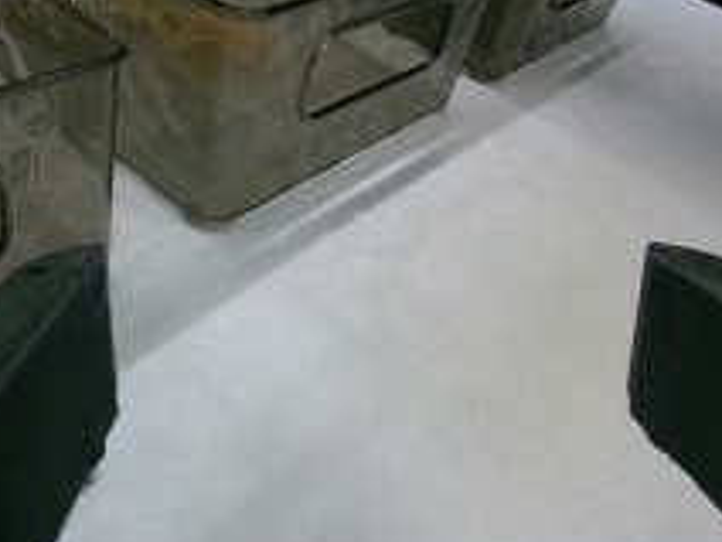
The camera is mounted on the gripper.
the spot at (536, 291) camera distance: 256 mm
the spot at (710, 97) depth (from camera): 410 mm
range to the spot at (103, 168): 176 mm
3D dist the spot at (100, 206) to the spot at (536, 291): 146 mm
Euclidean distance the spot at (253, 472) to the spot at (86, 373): 98 mm
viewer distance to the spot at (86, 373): 88 mm
